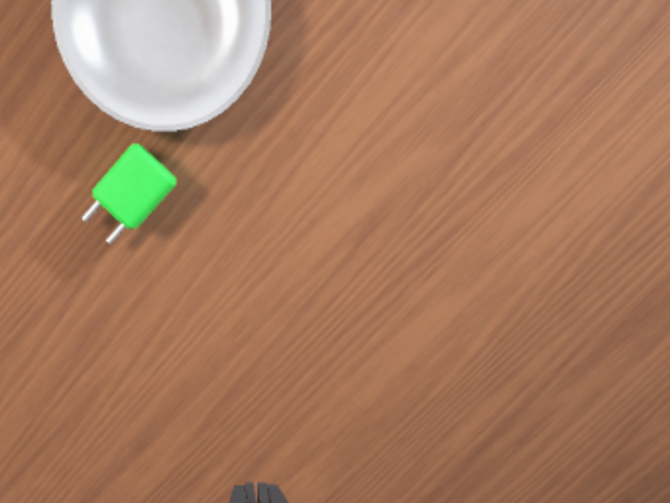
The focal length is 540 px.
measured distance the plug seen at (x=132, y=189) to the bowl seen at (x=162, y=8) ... 99 mm
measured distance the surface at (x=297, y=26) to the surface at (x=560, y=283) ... 223 mm
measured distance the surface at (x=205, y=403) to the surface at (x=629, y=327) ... 276 mm
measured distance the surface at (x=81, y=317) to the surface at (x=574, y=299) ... 313 mm
